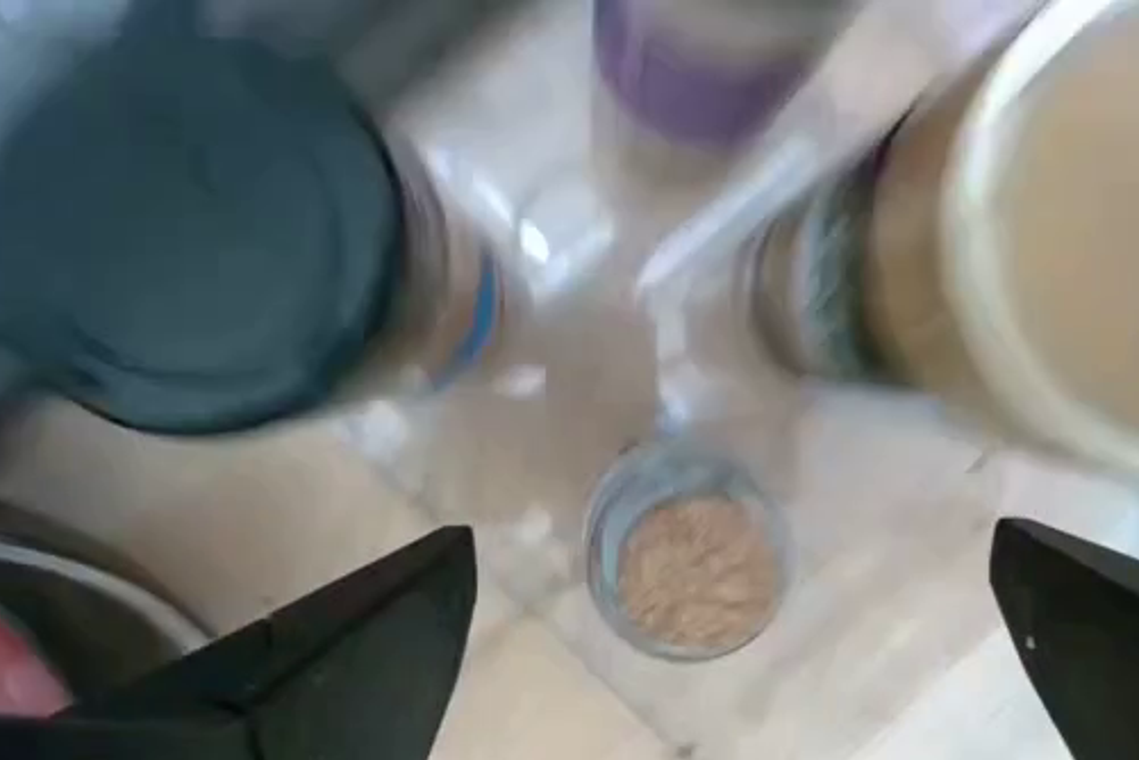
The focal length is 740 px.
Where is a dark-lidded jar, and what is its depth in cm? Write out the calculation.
Pixel: (189, 228)
Endpoints: (171, 434), (300, 57)
Apparent span = √((300 − 171)² + (434 − 57)²) = 398 px
True span ≈ 4.1 cm
Distance from the camera = focal length × true span ÷ apparent span = 740 × 4.1 ÷ 398 = 7.6 cm
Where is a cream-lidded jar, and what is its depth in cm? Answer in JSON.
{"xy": [1133, 228], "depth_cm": 7.4}
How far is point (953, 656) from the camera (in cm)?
20.2
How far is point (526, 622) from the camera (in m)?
0.189
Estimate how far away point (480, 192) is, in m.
0.178
